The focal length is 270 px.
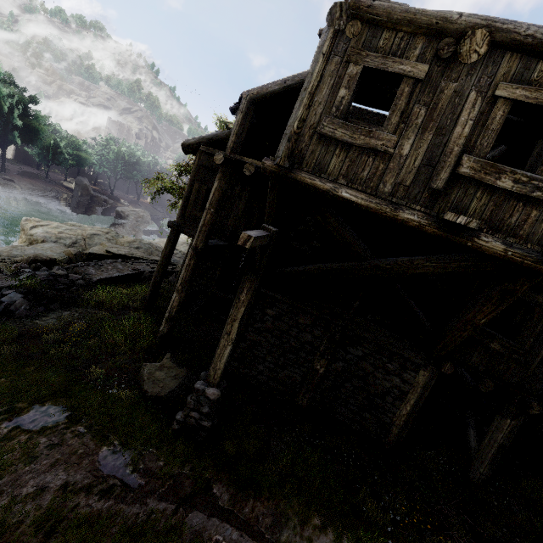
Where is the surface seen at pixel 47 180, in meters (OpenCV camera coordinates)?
(-36.87, -15.04, 44.78)

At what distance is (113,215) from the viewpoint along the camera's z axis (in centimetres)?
4984

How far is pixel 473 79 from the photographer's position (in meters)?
4.25

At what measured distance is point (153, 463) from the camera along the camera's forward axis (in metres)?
4.86

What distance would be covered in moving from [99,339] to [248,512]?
21.6 feet

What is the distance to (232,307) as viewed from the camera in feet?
17.8

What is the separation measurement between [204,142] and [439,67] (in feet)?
26.7

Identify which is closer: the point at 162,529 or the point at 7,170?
the point at 162,529

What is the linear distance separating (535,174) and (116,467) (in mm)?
8195

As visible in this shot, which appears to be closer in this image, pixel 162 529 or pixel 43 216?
pixel 162 529

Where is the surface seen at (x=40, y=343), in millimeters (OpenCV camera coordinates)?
(-6769, 2099, 7949)

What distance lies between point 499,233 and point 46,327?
40.0 ft

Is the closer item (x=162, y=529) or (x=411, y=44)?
(x=162, y=529)

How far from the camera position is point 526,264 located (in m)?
4.16

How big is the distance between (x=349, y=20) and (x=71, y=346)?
10.3 m

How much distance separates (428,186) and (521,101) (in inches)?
65.7

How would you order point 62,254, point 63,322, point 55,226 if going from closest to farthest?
point 63,322 → point 62,254 → point 55,226

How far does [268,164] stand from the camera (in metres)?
5.07

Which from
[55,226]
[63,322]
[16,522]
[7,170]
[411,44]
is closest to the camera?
[16,522]

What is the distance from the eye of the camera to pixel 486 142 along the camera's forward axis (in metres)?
4.25

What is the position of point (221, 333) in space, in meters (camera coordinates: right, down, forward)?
(-2.11, 2.60, 11.34)

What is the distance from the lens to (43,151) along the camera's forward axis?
4312cm

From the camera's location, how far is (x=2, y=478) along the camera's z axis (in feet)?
13.3
